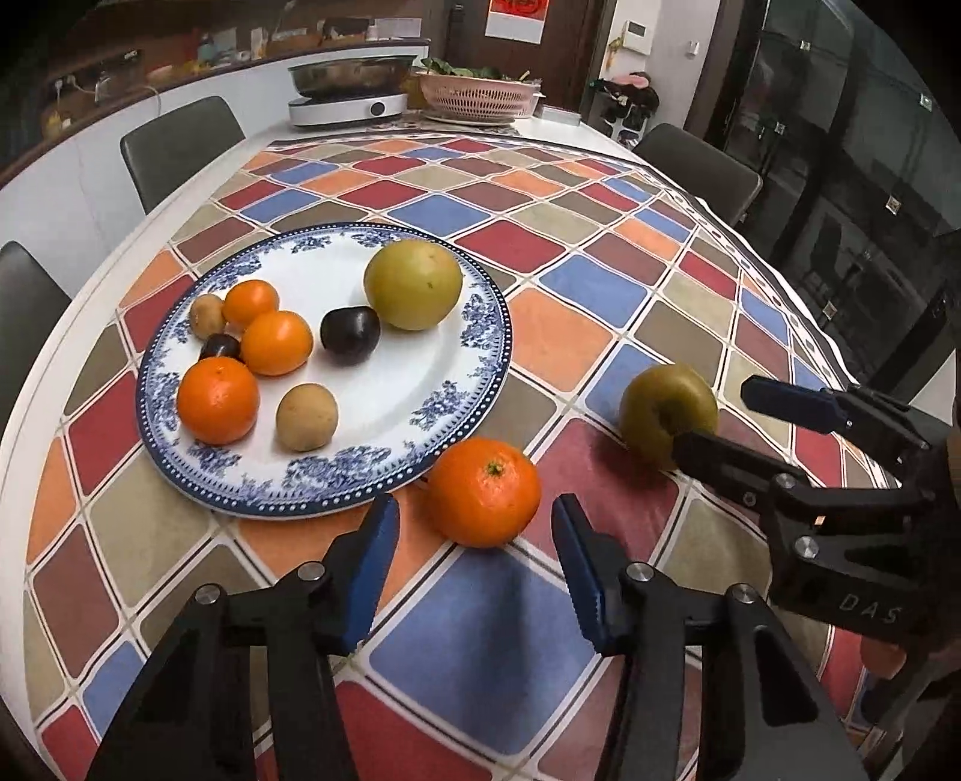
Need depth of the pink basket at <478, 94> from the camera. 0.47 metres
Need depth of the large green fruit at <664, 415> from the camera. 0.14 metres
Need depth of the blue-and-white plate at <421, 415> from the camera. 0.16 metres
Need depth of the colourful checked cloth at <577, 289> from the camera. 0.24 metres
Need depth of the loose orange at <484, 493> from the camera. 0.12 metres
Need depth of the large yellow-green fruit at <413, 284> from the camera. 0.16 metres
